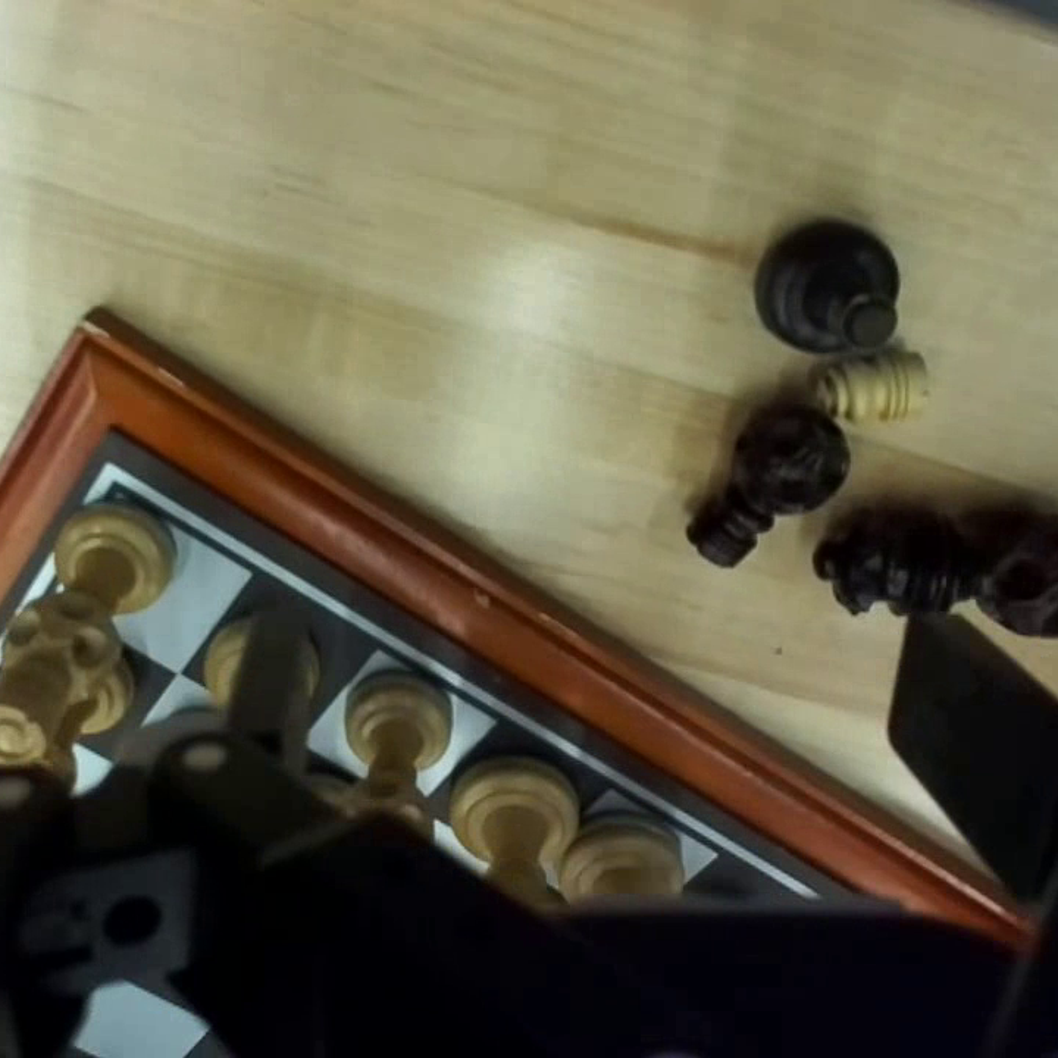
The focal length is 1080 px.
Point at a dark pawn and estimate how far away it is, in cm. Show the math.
Position in the image: (830, 288)
Edges: (827, 218), (827, 353)
Size in pixels = 353 - 218 = 135 px
True size ≈ 3.2 cm
Distance from the camera = focal length · true size / size in pixels = 1080 · 3.2 / 135 = 25.6 cm
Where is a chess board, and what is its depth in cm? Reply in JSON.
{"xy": [99, 368], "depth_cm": 26.7}
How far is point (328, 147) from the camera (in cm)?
25.5
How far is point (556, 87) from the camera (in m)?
0.246
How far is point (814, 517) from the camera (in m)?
0.288
